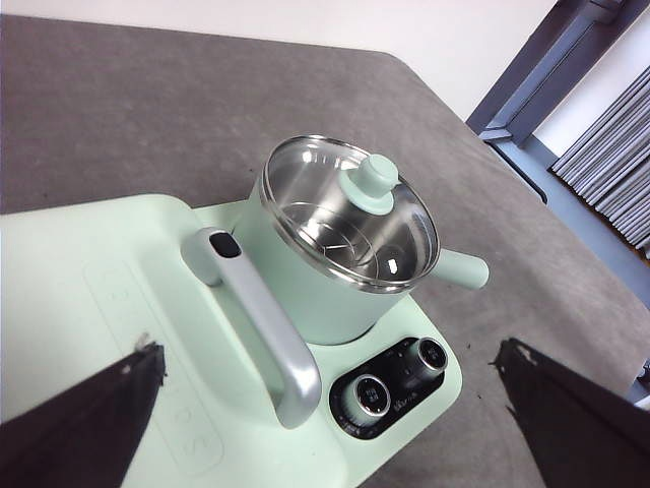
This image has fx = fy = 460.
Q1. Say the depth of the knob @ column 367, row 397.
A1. 340 mm, roughly.

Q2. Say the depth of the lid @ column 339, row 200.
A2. 366 mm, roughly.

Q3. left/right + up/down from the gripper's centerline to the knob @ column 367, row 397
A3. Approximately 24 mm right and 153 mm down.

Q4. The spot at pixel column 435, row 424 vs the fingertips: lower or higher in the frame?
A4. The spot at pixel column 435, row 424 is lower in the frame.

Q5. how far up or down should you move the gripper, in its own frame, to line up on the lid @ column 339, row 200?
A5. You'd move 25 mm down.

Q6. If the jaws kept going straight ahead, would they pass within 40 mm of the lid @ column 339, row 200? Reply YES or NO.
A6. YES.

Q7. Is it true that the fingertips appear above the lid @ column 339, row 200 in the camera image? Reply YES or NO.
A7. NO.

